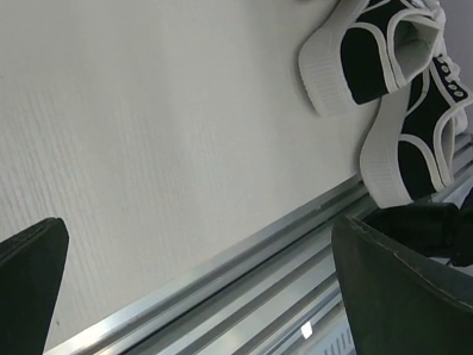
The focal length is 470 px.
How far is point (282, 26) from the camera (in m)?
0.424
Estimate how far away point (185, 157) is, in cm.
34.1
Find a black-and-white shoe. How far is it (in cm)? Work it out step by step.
Position in the image: (406, 155)
Edges: (374, 121), (454, 142)
Size in pixels = sqrt((454 - 374)^2 + (142 - 121)^2) = 83 px
True size: about 8.3 cm
Depth = focal length * true size / size in pixels = 470 * 8.3 / 83 = 47.0 cm
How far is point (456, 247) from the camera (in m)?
0.466
